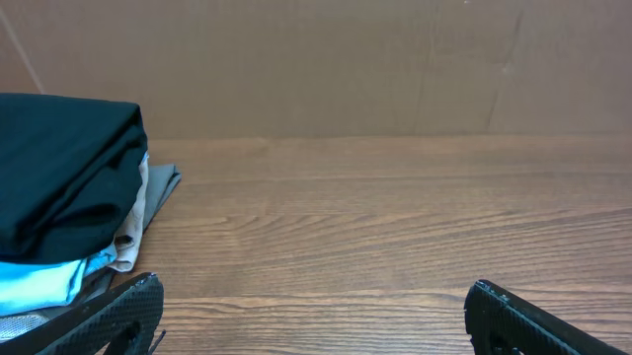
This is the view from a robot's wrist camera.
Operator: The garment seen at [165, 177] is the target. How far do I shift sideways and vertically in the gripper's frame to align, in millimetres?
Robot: 206 millimetres to the left, 116 millimetres down
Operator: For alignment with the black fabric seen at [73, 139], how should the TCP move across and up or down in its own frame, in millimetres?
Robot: 240 millimetres to the left, 31 millimetres down
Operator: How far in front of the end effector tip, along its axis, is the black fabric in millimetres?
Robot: ~226 millimetres
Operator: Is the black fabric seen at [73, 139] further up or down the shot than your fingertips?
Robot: up
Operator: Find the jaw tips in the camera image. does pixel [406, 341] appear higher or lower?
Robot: lower
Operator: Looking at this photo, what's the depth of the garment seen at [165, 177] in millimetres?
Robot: ~432 millimetres
